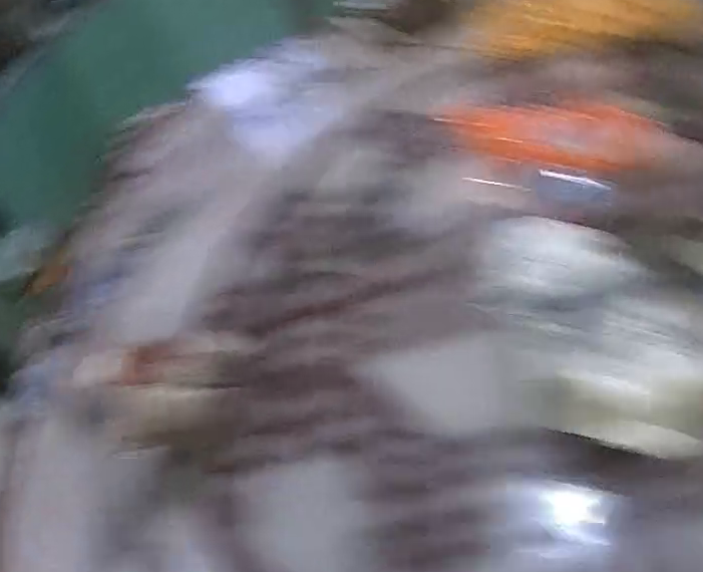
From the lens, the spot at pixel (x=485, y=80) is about 42 centimetres away.
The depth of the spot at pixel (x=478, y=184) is 35 centimetres.
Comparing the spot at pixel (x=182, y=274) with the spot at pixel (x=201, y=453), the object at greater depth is the spot at pixel (x=182, y=274).
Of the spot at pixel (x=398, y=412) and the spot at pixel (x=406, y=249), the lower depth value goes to the spot at pixel (x=398, y=412).
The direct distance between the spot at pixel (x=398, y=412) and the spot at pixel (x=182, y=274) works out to 23 centimetres.
